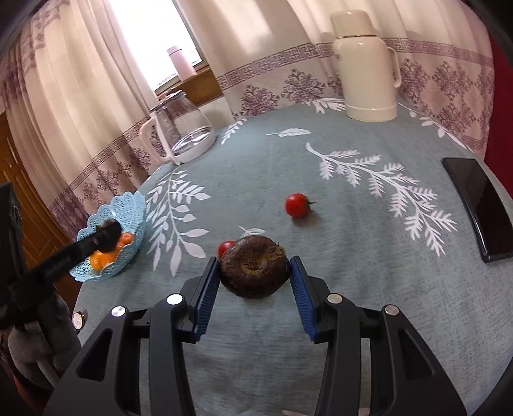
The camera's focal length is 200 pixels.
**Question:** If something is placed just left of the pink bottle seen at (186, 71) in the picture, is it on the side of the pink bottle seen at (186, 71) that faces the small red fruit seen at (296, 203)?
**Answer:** No.

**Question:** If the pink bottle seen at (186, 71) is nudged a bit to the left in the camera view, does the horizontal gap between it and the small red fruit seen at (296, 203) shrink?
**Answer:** No.

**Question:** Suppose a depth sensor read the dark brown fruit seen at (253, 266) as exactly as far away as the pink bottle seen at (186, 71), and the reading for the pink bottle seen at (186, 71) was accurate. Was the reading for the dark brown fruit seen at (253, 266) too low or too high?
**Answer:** Too high.

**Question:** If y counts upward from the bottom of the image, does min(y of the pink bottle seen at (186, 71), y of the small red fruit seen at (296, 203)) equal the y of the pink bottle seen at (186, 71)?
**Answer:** No.

